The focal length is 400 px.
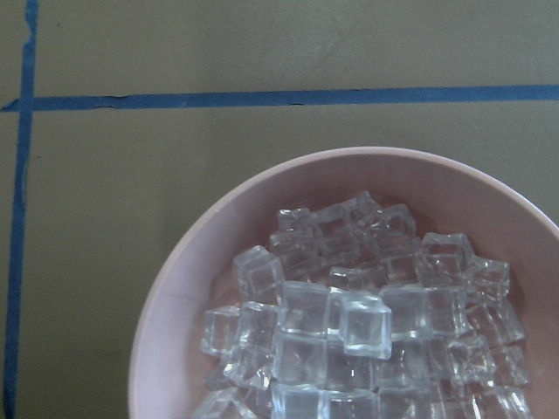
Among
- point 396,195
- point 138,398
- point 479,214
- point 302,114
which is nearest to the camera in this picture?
point 138,398

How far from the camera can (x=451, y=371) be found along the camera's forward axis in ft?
0.668

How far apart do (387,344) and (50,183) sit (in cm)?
24.3

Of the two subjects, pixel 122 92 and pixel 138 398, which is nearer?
pixel 138 398

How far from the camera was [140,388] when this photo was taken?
0.171 metres

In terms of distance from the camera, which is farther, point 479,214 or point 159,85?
point 159,85

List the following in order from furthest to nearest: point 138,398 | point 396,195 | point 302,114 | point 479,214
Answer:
point 302,114
point 396,195
point 479,214
point 138,398

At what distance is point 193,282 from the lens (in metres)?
0.202

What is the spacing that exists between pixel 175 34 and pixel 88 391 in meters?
0.251

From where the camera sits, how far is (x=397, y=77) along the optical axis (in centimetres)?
27.1

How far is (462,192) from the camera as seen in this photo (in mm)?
182

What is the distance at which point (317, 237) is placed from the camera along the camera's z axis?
22.3 cm

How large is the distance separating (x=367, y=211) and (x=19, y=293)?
24.0 centimetres

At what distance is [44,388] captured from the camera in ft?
0.888

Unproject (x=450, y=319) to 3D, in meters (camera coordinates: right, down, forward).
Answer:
(0.088, 0.058, 0.209)

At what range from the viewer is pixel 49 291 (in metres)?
0.275

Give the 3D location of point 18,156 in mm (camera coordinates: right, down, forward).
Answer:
(-184, -36, 284)

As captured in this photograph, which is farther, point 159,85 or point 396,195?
point 159,85

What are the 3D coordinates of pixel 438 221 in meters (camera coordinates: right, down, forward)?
(0.086, 0.007, 0.219)

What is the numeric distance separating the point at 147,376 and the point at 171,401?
28 millimetres

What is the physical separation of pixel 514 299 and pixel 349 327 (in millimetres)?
88

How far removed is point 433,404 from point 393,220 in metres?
0.095

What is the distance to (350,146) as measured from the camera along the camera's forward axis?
270 mm
